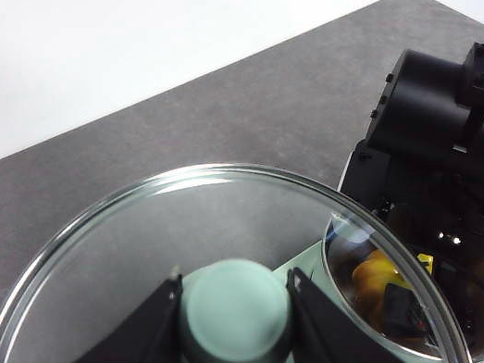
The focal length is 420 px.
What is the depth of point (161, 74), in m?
0.669
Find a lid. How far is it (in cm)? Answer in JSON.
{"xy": [190, 218], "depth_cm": 16.9}
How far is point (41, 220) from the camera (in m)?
0.520
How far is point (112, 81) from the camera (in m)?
0.618
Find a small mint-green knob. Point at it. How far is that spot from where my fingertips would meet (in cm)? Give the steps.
Where the fingertips would meet: pixel (238, 284), depth ~ 12.3 cm
Small mint-green knob: pixel (235, 304), depth ~ 10.4 cm
Ahead = object depth - fingertip depth = 10.4 - 12.3 = -1.9 cm
Right of the fingertips ~ -0.1 cm
Down from the fingertips ~ 0.0 cm
Straight-line distance = sqrt(ahead**2 + right**2 + down**2) = sqrt((-1.9)**2 + (-0.1)**2 + 0.0**2) = 1.9 cm
